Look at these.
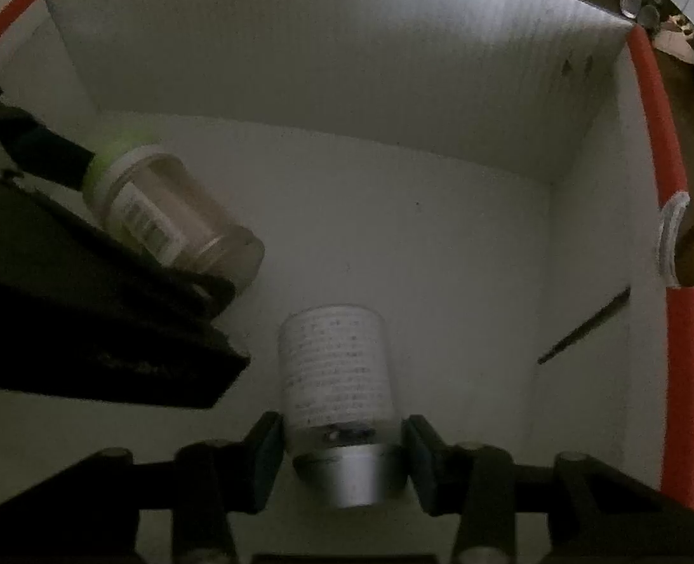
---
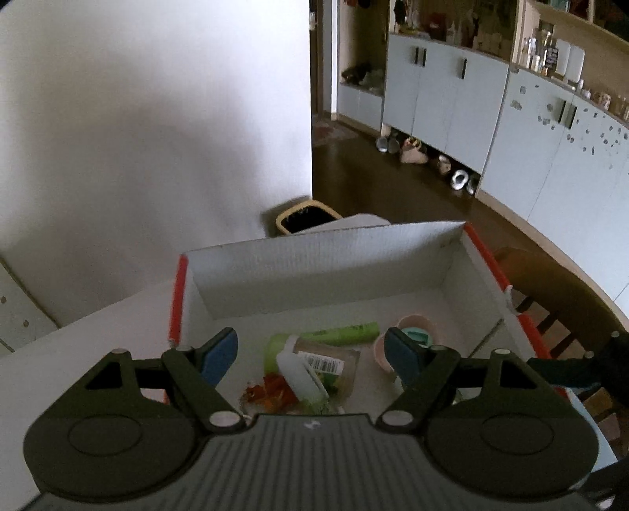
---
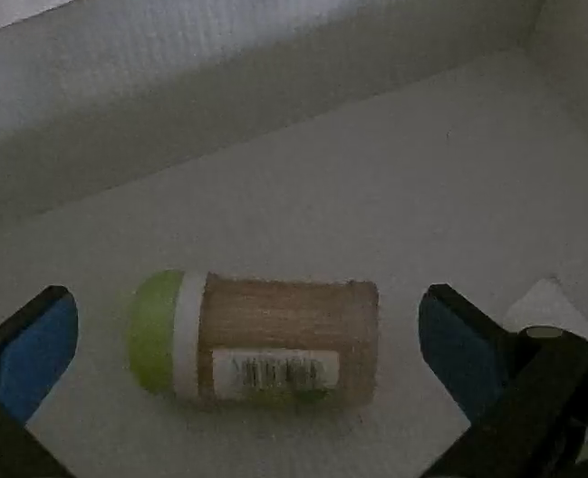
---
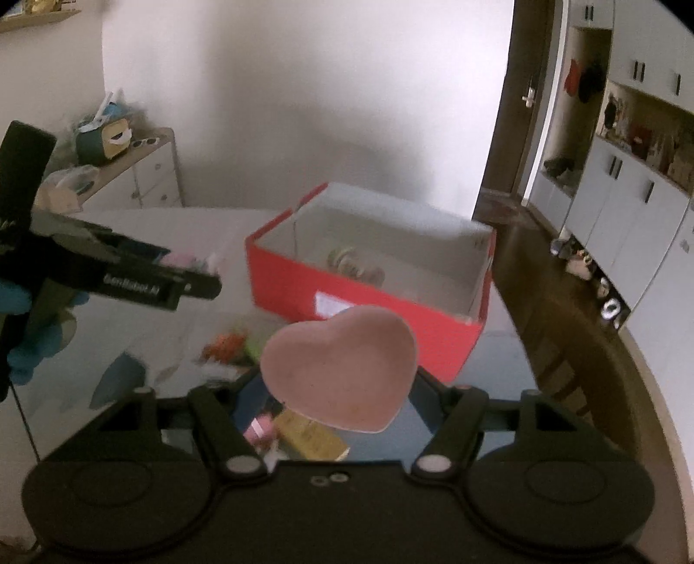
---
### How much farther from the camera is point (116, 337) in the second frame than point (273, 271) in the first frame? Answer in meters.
0.098

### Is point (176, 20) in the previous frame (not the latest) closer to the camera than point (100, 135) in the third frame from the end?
Yes

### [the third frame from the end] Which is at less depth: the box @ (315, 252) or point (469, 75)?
box @ (315, 252)

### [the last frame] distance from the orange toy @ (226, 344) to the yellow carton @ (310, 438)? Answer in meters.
0.155

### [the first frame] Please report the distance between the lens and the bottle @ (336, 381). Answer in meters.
0.123

